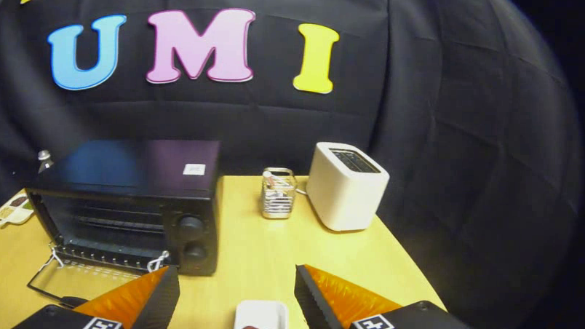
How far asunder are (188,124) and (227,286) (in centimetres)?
61.8

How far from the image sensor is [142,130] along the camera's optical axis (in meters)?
0.693

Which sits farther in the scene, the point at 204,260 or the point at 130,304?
the point at 204,260

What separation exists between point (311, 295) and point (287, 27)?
0.871 m

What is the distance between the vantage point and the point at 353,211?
497mm

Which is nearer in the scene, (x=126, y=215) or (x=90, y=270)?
(x=90, y=270)

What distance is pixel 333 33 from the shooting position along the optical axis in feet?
2.524

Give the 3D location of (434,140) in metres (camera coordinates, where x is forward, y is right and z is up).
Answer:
(0.830, 0.578, 0.114)

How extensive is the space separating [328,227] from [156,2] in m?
0.937

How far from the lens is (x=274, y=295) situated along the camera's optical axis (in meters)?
0.336

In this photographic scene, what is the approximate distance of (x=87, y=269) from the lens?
266mm

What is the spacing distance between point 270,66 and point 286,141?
1.045 ft

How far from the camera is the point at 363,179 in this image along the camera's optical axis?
46.0 centimetres

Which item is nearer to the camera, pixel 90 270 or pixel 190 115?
pixel 90 270

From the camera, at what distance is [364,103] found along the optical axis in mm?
940

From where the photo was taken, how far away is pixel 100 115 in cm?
61.0

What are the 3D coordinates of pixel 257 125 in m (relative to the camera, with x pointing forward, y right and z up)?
(0.828, -0.118, 0.158)

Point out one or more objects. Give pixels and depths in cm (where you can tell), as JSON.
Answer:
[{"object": "wire holder", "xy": [278, 194]}, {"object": "white toaster", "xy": [345, 184], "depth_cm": 46.9}, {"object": "table", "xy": [258, 244], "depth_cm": 45.7}, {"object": "small white tray", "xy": [260, 319], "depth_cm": 25.5}, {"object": "black toaster oven", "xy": [132, 207]}]
